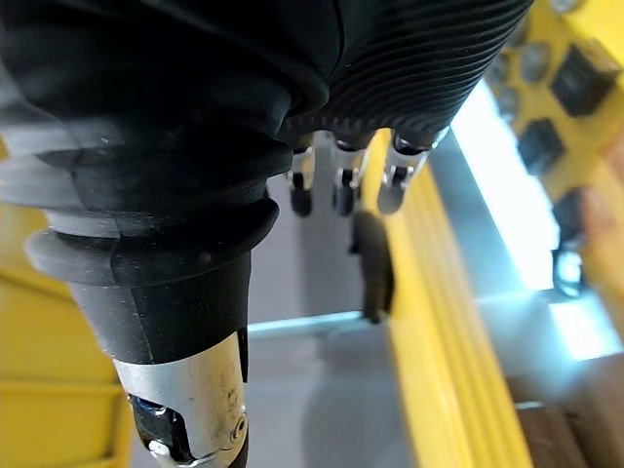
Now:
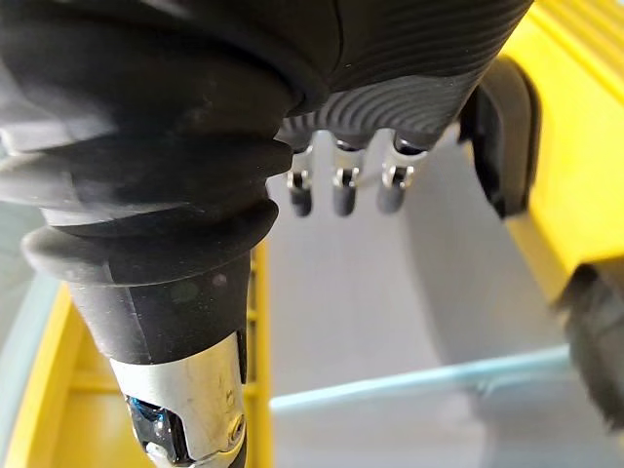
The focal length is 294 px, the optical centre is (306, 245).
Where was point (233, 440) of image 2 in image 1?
on the gripper
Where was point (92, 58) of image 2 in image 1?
on the gripper
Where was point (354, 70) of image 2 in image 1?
on the gripper
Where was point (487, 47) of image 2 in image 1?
on the gripper
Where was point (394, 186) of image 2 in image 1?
on the gripper
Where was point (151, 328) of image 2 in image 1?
on the gripper
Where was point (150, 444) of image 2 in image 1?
on the gripper
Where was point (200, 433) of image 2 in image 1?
on the gripper
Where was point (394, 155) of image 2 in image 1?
on the gripper
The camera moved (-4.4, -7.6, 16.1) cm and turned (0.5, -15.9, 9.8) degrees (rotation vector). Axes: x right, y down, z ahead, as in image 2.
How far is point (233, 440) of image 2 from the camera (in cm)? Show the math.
In image 1: it moves with the camera, so can't triangulate
Depth ≈ 9.4 cm
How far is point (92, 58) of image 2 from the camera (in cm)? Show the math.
In image 1: it moves with the camera, so can't triangulate
Depth ≈ 3.9 cm
